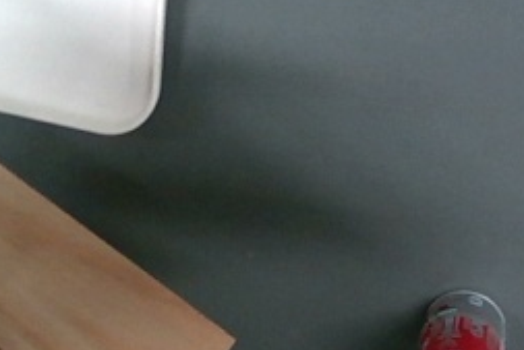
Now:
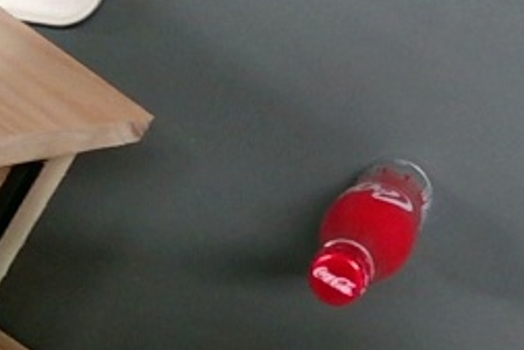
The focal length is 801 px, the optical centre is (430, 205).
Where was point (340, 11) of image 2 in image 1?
[418, 137]
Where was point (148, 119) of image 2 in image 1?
[229, 343]
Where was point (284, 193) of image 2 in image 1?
[346, 314]
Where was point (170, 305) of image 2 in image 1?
out of view
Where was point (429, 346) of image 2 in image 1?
out of view
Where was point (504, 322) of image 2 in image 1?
out of view
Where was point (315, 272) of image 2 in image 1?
out of view
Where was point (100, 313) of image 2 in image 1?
out of view
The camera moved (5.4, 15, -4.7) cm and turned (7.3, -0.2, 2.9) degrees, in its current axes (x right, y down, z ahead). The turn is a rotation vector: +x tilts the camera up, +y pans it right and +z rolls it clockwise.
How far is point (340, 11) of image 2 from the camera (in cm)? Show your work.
In image 1: (418, 137)
Lens distortion: small
With the camera's turn undone = (418, 137) rotated by (-7.3, 0.2, -2.9) degrees = (420, 240)
Shift in y = 240 − 11 = 229 px
Pixels from centre = 240 − 205 = 35 px
Depth = (focal length × move down − pixels from centre × move ahead) / shift = (801 × 15 − 35 × (-4.7)) / 229 = (12015 − (-164.5)) / 229 = 12179.5 / 229 = 53.2 cm
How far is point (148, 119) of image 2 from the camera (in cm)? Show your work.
In image 1: (229, 343)
Lens distortion: small
With the camera's turn undone = (229, 343) rotated by (-7.3, 0.2, -2.9) degrees = (236, 461)
Shift in y = 461 − 119 = 342 px
Pixels from centre = 461 − 205 = 256 px
Depth = (focal length × move down − pixels from centre × move ahead) / shift = (801 × 15 − 256 × (-4.7)) / 342 = (12015 − (-1203.2)) / 342 = 13218.2 / 342 = 38.6 cm
